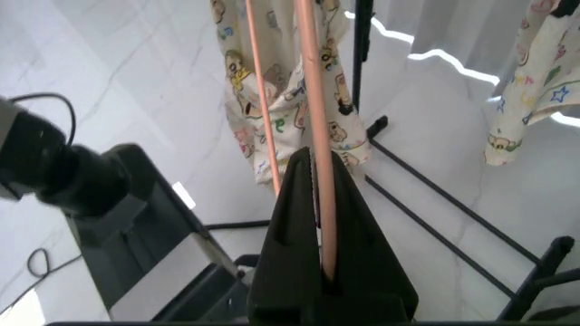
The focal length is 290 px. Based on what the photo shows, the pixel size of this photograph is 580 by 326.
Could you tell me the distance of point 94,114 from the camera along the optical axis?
60.01 inches

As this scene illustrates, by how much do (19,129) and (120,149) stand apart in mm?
153

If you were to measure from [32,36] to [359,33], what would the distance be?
7.724 feet

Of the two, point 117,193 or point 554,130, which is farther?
point 554,130

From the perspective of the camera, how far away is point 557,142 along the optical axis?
1.08 m

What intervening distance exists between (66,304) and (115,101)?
39.05 inches

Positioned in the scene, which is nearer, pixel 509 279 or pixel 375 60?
pixel 509 279

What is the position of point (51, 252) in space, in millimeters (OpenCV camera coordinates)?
(-940, 362, 1149)

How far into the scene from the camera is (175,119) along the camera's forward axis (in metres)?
1.43

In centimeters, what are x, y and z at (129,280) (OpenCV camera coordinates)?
(-20.0, 15.1, 36.7)

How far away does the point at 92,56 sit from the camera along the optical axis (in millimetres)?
1783

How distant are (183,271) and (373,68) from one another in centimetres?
132.9

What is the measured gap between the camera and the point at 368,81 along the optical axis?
1380 mm

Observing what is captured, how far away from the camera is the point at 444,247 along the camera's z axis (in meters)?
0.97

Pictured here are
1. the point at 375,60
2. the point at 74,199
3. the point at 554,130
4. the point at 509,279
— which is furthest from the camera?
the point at 375,60

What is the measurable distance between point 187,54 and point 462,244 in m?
1.62

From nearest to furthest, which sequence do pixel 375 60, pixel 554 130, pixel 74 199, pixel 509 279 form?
pixel 74 199 < pixel 509 279 < pixel 554 130 < pixel 375 60

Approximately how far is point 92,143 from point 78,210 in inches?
48.97

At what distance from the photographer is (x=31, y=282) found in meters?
1.10

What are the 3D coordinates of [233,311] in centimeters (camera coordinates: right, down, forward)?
(-6.3, 17.8, 34.4)

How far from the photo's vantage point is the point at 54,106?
62.67 inches

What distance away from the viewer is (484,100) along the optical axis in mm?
1220
